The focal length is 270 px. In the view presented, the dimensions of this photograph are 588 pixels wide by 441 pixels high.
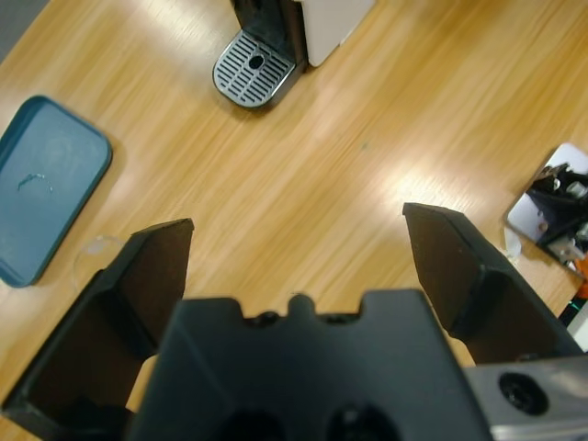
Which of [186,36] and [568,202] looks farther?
[186,36]

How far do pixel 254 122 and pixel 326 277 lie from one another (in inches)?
8.20

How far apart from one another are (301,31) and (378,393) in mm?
326

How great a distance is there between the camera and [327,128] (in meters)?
0.327

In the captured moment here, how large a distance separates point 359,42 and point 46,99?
427 millimetres

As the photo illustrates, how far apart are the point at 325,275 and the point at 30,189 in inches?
16.34

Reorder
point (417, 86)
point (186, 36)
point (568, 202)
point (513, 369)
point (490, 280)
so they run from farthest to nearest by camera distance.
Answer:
point (186, 36)
point (417, 86)
point (568, 202)
point (490, 280)
point (513, 369)

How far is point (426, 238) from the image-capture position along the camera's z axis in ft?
0.347

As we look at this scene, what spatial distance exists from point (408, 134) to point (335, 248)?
6.15 inches

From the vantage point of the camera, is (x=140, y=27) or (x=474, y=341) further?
(x=140, y=27)

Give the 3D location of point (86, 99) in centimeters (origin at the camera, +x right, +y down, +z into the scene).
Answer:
(-29.1, -18.9, 36.7)

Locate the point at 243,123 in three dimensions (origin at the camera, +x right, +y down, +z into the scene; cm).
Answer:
(-7.0, -14.3, 33.9)

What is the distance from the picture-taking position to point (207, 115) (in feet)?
1.134

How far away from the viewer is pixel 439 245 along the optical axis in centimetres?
9.6

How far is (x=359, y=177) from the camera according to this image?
319mm

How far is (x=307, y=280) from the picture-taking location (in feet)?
1.042

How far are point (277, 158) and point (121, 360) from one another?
286 millimetres

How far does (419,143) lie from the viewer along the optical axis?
0.313 m

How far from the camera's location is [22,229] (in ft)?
1.187

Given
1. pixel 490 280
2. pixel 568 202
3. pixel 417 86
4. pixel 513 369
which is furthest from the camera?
pixel 417 86

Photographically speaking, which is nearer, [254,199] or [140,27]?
[254,199]

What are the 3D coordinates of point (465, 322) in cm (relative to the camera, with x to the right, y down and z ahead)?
(5.1, 2.6, 8.4)

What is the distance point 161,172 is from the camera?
34.7 centimetres
